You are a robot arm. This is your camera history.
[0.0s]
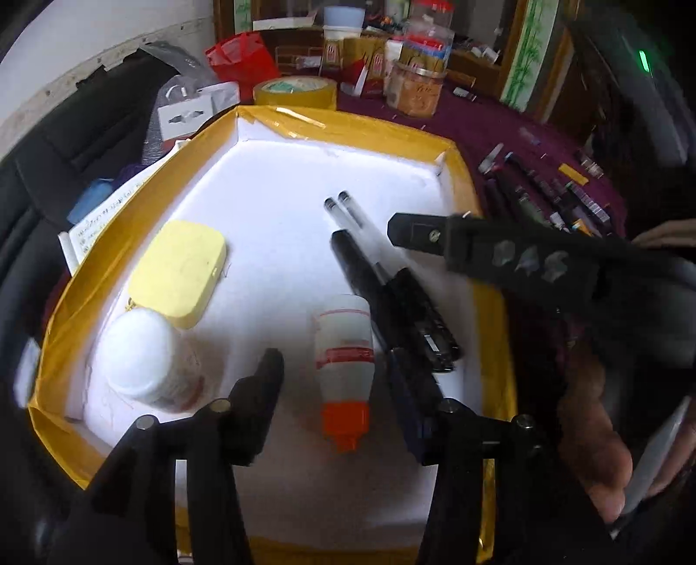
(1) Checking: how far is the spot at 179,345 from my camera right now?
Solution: 8 cm
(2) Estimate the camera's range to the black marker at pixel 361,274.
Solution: 16 cm
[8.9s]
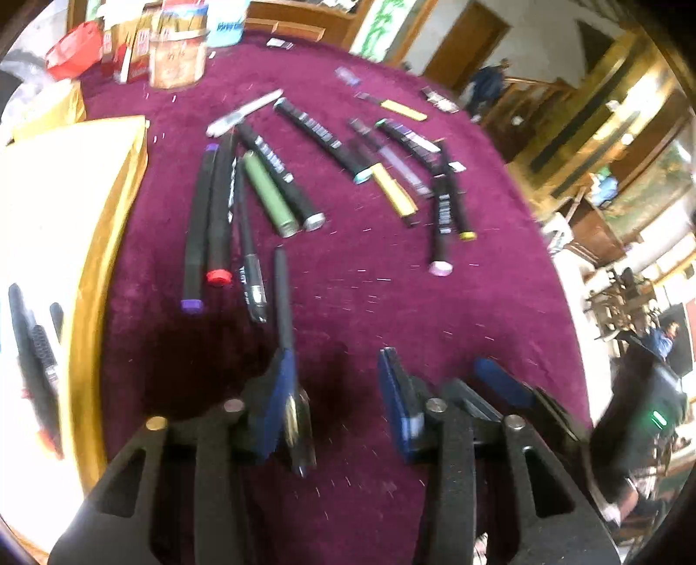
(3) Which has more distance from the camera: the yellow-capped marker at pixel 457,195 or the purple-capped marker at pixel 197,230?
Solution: the yellow-capped marker
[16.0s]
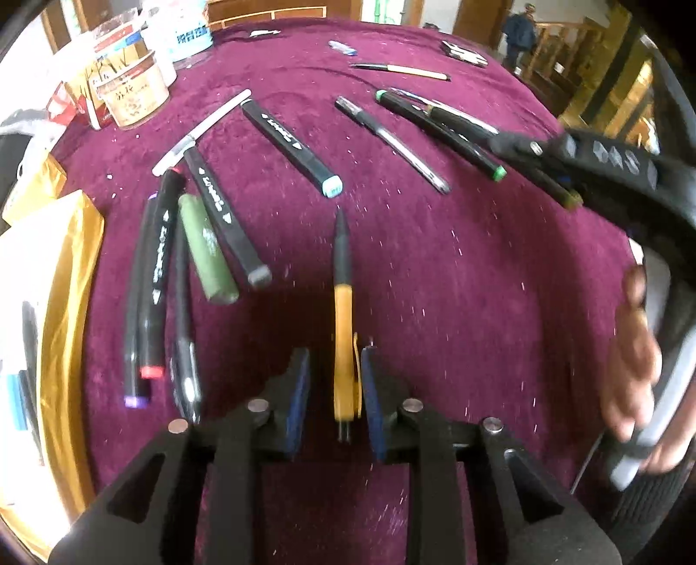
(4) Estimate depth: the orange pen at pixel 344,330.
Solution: 13 cm
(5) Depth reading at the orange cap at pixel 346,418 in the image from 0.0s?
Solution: 10 cm
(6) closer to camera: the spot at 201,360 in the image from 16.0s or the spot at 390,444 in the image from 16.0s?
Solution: the spot at 390,444 in the image from 16.0s
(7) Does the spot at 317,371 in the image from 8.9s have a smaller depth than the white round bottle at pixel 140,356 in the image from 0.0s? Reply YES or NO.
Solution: NO
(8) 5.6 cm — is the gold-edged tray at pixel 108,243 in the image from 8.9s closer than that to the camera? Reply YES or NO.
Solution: NO
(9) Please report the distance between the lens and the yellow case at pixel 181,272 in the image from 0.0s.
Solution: 13 cm
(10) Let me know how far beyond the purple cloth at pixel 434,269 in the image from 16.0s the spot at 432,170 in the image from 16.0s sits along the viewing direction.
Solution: 3 cm
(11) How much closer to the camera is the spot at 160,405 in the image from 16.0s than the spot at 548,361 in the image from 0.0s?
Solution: 3 cm
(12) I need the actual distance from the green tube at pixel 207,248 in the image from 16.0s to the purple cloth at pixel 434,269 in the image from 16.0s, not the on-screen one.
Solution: 13 cm
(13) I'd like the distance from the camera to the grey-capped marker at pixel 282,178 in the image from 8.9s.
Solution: 19 cm
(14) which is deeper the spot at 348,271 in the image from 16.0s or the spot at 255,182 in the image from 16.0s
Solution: the spot at 255,182 in the image from 16.0s
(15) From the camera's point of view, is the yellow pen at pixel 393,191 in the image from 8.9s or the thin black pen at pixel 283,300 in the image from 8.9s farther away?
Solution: the yellow pen
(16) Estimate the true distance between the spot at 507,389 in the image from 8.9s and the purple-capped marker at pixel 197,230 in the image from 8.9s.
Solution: 25 cm
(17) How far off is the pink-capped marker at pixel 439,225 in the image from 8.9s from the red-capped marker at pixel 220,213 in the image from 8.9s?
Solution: 19 cm
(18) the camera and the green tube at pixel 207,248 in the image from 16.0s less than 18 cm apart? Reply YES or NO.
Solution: YES
